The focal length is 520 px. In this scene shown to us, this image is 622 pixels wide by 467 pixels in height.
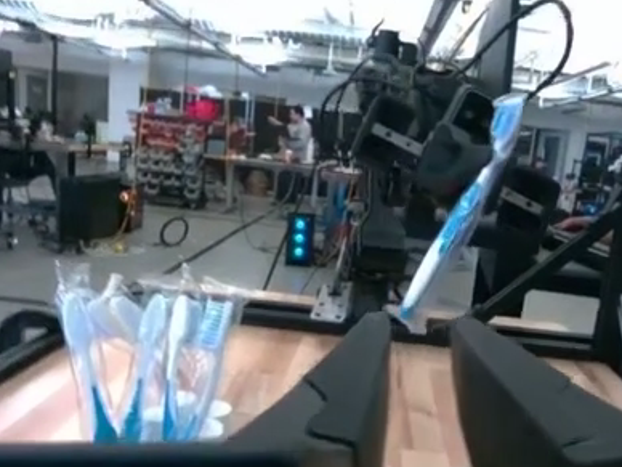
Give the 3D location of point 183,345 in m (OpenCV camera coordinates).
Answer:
(-0.076, 0.068, 0.324)

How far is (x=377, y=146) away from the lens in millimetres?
454

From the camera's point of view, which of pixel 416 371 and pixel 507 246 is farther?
pixel 507 246

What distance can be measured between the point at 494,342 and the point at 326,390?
0.112 ft

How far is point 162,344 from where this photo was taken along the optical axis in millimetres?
326

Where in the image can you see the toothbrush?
[457, 215]

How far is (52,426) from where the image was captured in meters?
0.485

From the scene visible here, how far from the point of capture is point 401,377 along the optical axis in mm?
618

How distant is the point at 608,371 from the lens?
0.668 metres

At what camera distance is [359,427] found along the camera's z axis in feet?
0.201

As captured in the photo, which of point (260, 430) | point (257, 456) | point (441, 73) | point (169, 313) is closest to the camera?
point (257, 456)

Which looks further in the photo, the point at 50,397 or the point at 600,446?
the point at 50,397

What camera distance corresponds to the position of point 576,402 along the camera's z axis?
2.54 inches

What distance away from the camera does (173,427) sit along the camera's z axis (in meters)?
0.313

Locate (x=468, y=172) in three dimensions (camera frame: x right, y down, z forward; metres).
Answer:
(0.124, -0.048, 0.395)

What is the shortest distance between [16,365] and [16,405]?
68 mm

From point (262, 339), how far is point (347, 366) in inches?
25.44

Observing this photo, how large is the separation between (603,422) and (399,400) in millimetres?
535
